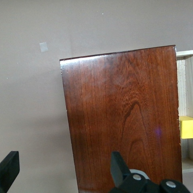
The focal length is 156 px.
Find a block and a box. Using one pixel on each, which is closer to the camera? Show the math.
Block: at (189, 127), depth ≈ 40.1 cm
Box: at (121, 116), depth ≈ 35.0 cm
Depths: 35.0 < 40.1
Closer: box
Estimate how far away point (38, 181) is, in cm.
58.9
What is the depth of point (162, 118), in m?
0.354
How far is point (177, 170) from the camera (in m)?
0.371
